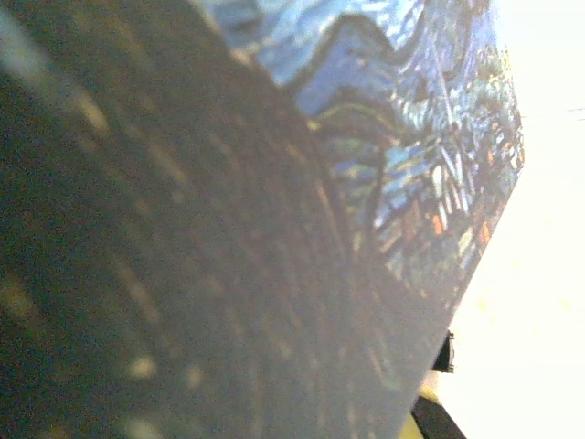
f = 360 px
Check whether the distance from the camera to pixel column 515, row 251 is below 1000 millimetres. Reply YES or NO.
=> YES.
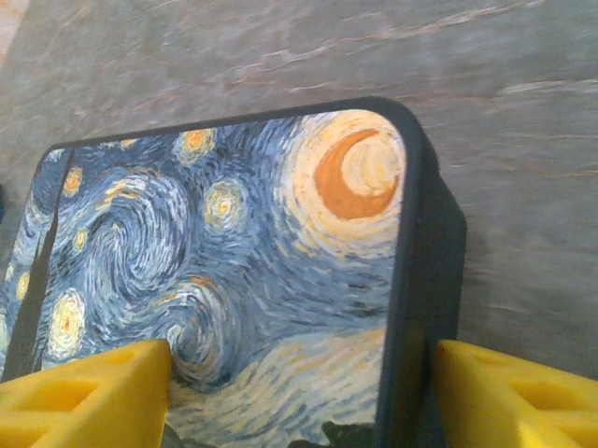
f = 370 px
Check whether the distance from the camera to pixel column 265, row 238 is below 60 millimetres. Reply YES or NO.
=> NO.
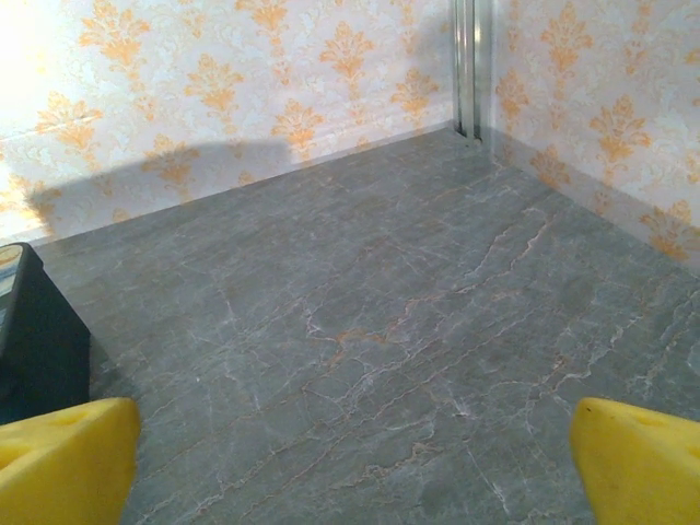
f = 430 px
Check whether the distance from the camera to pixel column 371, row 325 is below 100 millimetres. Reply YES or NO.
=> NO.
